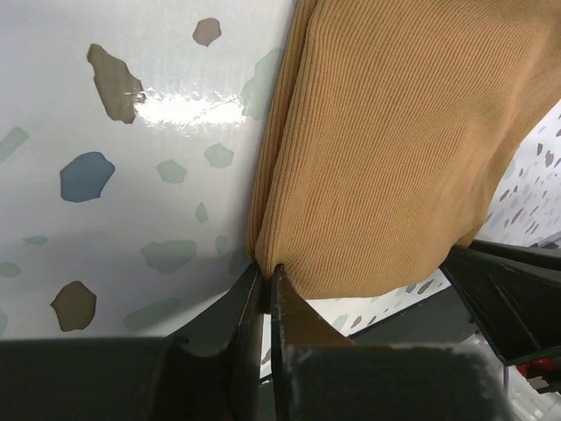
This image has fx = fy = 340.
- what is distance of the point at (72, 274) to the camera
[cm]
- 10.3 centimeters.
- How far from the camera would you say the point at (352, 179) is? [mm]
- 142 millimeters.
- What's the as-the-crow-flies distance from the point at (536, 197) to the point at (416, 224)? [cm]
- 25.4 centimeters.
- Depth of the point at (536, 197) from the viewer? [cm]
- 34.5 centimeters.
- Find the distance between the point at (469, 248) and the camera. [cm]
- 22.6 centimeters.
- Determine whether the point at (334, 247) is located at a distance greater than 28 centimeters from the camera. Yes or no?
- No.
